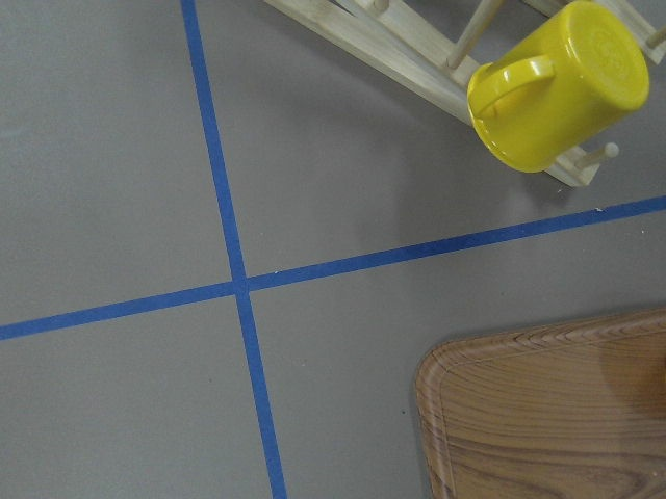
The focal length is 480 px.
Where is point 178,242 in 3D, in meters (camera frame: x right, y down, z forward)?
(-0.110, -0.006, 0.346)

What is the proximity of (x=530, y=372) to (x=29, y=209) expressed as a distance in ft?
1.216

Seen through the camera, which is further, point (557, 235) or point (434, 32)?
point (557, 235)

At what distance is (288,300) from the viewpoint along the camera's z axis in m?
0.345

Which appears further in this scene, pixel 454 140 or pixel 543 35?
pixel 454 140

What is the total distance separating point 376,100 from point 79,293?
25.3cm

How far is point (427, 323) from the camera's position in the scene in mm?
345

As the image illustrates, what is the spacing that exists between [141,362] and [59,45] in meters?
0.237

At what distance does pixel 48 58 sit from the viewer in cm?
34.9

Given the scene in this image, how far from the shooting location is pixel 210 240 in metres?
0.346

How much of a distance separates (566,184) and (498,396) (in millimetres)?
158

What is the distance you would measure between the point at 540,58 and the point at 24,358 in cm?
38.0

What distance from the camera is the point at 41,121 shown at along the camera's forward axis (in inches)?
13.67

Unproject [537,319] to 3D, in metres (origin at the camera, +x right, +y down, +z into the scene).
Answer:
(0.146, 0.049, 0.346)

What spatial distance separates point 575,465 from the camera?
32.9cm

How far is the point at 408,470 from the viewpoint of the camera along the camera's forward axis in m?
0.341

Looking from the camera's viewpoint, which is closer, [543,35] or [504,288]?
[543,35]

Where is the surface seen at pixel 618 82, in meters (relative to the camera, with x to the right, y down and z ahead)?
(0.144, -0.085, 0.243)

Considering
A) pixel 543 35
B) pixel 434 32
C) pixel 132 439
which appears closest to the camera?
pixel 543 35

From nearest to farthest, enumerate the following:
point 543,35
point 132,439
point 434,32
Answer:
point 543,35, point 434,32, point 132,439

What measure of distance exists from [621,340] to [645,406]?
0.158 ft

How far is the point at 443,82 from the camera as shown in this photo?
33.0cm

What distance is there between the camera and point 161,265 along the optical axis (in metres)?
0.345
